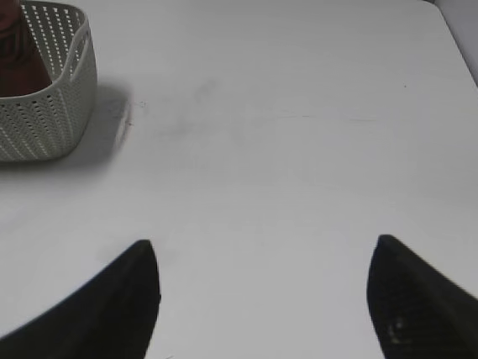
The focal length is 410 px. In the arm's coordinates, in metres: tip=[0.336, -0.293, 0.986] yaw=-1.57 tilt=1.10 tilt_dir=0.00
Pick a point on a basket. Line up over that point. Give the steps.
Basket: pixel (46, 101)
Spot straight below the gripper: below the image
Gap right in the image ≈ -0.171 m
Gap up in the image ≈ 0.210 m
Image right, in the arm's axes = (cos(yaw), sin(yaw)) = (cos(-1.57), sin(-1.57)) = (0.001, -1.000)
Image up, in the arm's axes = (-sin(yaw), cos(yaw)) = (1.000, 0.001)
Move = gap right × image right + gap up × image up = -0.171 × (0.001, -1.000) + 0.210 × (1.000, 0.001) = (0.210, 0.171) m
Goal = tip + move = (0.336, -0.293) + (0.210, 0.171) = (0.546, -0.122) m
Distance to move = √(0.210² + 0.171²) = 0.271 m
Lined up already (within 0.02 m)? 0.271 ≥ 0.02, so no
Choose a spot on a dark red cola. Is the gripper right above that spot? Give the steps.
Dark red cola: pixel (21, 55)
Spot straight below the gripper: below the image
Gap right in the image ≈ -0.196 m
Gap up in the image ≈ 0.247 m
Image right, in the arm's axes = (cos(yaw), sin(yaw)) = (cos(-1.57), sin(-1.57)) = (0.001, -1.000)
Image up, in the arm's axes = (-sin(yaw), cos(yaw)) = (1.000, 0.001)
Move = gap right × image right + gap up × image up = -0.196 × (0.001, -1.000) + 0.247 × (1.000, 0.001) = (0.247, 0.196) m
Goal = tip + move = (0.336, -0.293) + (0.247, 0.196) = (0.583, -0.097) m
Distance to move = √(0.247² + 0.196²) = 0.315 m
Lined up (within 0.02 m)? 0.315 ≥ 0.02, so no
